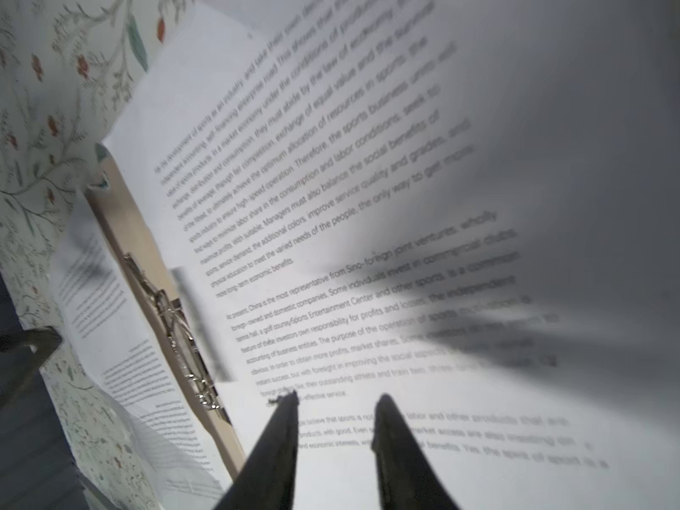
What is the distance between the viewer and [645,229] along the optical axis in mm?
75

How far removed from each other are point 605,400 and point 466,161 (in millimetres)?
82

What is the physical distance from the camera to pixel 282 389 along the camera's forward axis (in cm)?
16.8

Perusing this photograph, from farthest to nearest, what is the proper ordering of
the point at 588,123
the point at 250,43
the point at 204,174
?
the point at 204,174
the point at 250,43
the point at 588,123

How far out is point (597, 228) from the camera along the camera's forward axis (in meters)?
0.079

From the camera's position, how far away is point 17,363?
0.654 ft

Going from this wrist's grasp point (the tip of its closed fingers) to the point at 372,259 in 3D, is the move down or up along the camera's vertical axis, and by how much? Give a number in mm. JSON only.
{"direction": "up", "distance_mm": 47}

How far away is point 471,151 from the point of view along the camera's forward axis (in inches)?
3.52

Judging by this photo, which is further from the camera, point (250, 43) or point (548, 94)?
point (250, 43)

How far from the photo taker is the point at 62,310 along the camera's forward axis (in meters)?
0.349

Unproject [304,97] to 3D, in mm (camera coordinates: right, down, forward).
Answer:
(-14, -59, 112)

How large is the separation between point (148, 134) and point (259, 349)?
0.137 metres

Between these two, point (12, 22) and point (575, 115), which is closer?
point (575, 115)

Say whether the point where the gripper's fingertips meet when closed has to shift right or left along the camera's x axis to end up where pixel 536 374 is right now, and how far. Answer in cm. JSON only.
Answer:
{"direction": "right", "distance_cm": 6.8}

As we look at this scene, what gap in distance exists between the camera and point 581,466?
0.325 feet

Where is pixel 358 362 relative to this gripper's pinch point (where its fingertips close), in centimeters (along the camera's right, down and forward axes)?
(1.0, -0.1, 4.1)

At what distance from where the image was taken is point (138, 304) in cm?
23.0

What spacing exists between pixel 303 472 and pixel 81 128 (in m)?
0.275

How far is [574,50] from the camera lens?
0.072m

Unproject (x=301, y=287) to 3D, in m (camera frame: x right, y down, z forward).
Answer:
(-0.019, 0.015, 0.141)

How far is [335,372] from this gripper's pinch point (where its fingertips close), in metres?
0.051

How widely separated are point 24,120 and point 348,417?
371 millimetres

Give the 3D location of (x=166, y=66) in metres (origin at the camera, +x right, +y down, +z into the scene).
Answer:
(-0.090, -0.092, 0.147)

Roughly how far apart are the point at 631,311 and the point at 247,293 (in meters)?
0.155

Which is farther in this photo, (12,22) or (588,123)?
(12,22)

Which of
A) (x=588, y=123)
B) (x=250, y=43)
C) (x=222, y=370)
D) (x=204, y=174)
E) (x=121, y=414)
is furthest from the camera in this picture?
(x=121, y=414)

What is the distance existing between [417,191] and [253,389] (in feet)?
0.498
